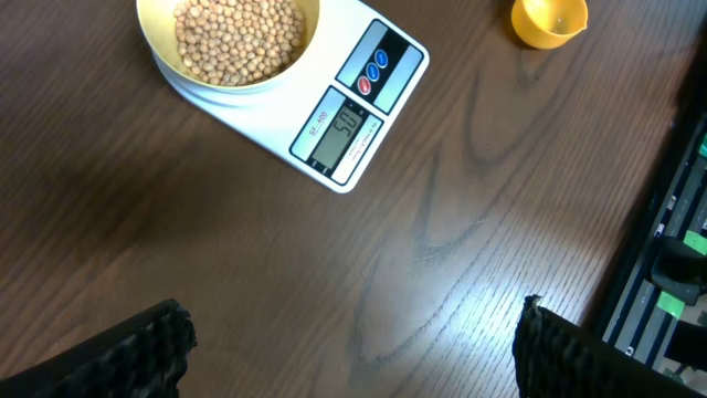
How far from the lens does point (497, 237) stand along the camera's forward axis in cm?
32.8

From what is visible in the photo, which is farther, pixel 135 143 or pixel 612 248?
pixel 612 248

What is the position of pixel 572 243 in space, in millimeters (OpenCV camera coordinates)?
(203, 42, 335)

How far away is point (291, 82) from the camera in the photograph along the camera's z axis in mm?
294

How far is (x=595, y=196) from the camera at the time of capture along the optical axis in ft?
1.121

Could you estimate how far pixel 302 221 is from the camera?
0.311 m

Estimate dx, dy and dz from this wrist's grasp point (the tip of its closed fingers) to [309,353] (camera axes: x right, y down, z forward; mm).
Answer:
(-38, 96, 206)

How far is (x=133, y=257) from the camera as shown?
0.964 ft

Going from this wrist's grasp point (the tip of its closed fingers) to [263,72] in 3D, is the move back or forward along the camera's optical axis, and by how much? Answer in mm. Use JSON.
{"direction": "forward", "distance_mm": 173}

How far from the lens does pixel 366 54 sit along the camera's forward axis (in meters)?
0.309

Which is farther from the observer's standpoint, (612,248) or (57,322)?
(612,248)

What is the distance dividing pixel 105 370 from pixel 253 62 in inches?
9.54

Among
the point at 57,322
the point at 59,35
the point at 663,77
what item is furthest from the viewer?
the point at 663,77

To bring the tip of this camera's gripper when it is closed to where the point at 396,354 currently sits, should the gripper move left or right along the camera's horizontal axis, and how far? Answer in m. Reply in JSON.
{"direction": "right", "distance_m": 0.035}

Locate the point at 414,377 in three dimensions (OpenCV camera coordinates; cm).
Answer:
(5.0, 15.4, 30.8)

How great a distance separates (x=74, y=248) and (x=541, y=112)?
43.0cm

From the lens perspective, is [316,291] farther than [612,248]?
No

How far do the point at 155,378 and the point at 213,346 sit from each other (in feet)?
0.768

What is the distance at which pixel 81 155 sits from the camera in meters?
0.297

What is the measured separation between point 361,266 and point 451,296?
84 mm

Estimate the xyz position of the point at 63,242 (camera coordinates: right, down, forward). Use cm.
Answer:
(-23.9, 3.5, 28.9)

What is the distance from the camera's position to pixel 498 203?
1.085 feet

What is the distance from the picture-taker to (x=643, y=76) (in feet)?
1.177

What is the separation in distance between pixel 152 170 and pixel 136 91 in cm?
7.1

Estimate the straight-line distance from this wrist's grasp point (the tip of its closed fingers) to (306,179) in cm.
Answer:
22.9

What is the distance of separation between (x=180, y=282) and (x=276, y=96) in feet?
0.565

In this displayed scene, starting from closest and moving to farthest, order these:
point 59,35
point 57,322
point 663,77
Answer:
point 57,322, point 59,35, point 663,77
